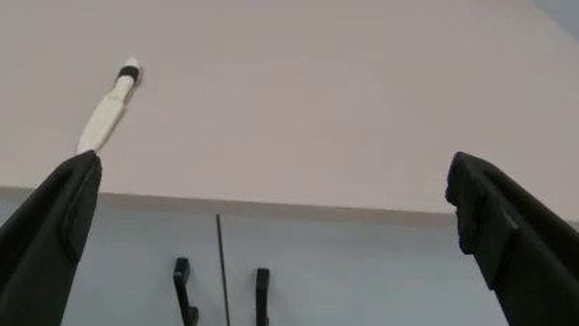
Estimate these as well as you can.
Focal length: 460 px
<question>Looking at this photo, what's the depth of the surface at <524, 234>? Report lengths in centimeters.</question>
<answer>9.6 centimeters</answer>
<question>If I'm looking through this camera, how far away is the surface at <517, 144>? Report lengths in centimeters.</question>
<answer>44.5 centimeters</answer>
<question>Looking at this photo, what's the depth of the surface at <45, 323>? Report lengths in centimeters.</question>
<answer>8.3 centimeters</answer>
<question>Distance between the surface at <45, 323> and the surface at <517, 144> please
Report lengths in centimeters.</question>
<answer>44.8 centimeters</answer>
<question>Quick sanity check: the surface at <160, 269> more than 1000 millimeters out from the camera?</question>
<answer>No</answer>
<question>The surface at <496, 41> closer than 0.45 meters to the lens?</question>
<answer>No</answer>
